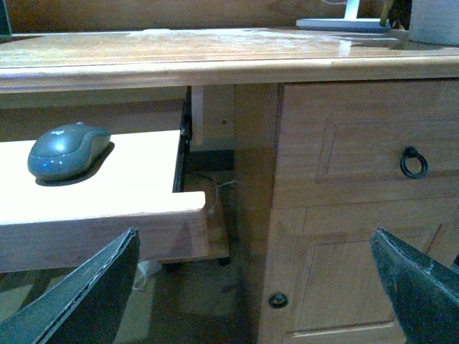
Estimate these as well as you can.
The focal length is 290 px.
Which sits in front relative to the camera, the mouse or the round knob seen at column 410, row 153?
Answer: The mouse
Planning a pinch grasp on the mouse: how wide is it, in centimeters?
Answer: About 7.4 cm
